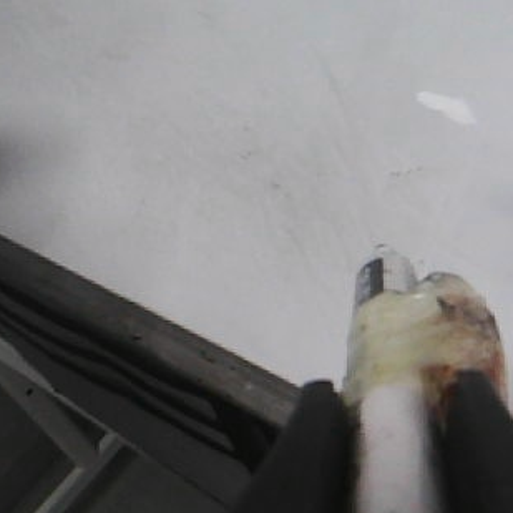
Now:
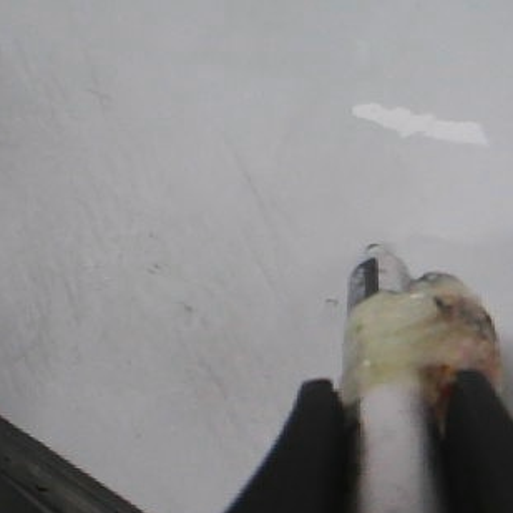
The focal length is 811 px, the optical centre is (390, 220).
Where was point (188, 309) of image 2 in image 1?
[275, 186]
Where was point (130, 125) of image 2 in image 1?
[232, 41]
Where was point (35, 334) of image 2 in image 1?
[134, 213]
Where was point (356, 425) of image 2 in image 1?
on the gripper
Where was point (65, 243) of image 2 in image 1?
[168, 137]
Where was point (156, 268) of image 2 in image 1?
[249, 154]
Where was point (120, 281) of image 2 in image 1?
[216, 166]
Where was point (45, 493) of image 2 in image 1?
[139, 341]
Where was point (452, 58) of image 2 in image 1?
out of view
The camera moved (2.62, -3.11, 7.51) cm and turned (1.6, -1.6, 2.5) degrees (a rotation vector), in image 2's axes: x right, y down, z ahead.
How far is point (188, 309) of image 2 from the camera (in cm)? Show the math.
Same point in image 1: (275, 186)
Lens distortion: small
Without the rotation = (275, 186) rotated by (-1.6, 1.6, -2.5) degrees = (297, 213)
Shift in x = 297 - 188 = 109 px
Pixels from centre = 297 - 390 = -93 px
Depth = (focal length × move right - pixels from centre × move ahead) / shift = (811 × 2.62 - (-93) × 7.51) / 109 = (2124.82 - (-698.43)) / 109 = 2823.25 / 109 = 25.9 cm
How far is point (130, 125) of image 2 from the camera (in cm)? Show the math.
Same point in image 1: (232, 41)
Lens distortion: small
Without the rotation = (232, 41) rotated by (-1.6, 1.6, -2.5) degrees = (249, 72)
Shift in x = 249 - 130 = 119 px
Pixels from centre = 249 - 390 = -141 px
Depth = (focal length × move right - pixels from centre × move ahead) / shift = (811 × 2.62 - (-141) × 7.51) / 119 = (2124.82 - (-1058.91)) / 119 = 3183.73 / 119 = 26.8 cm
